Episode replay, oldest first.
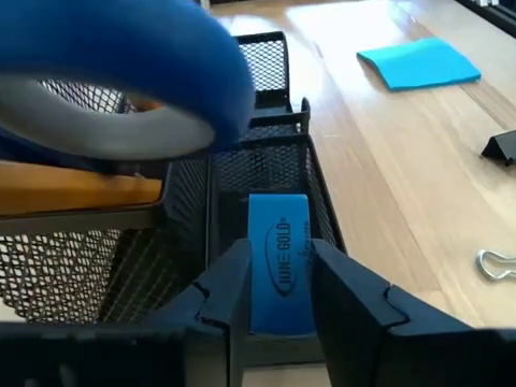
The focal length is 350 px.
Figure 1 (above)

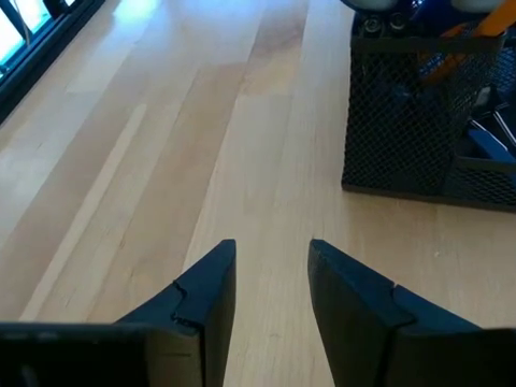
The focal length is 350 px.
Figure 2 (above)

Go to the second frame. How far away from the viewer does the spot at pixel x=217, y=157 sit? about 25 centimetres
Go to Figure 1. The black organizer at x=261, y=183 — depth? about 19 centimetres
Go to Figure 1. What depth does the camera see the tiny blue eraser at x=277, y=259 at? about 10 centimetres
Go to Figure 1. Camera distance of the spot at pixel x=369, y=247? about 17 centimetres
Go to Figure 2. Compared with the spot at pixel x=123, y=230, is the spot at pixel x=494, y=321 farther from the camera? no
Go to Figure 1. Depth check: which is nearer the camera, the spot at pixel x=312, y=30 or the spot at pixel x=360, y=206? the spot at pixel x=360, y=206
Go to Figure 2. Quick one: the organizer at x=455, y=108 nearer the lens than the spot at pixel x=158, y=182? yes
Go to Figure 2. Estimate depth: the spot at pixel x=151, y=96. about 31 centimetres
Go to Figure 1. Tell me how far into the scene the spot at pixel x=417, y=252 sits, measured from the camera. about 17 centimetres
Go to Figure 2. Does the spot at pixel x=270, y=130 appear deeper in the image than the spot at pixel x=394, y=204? yes
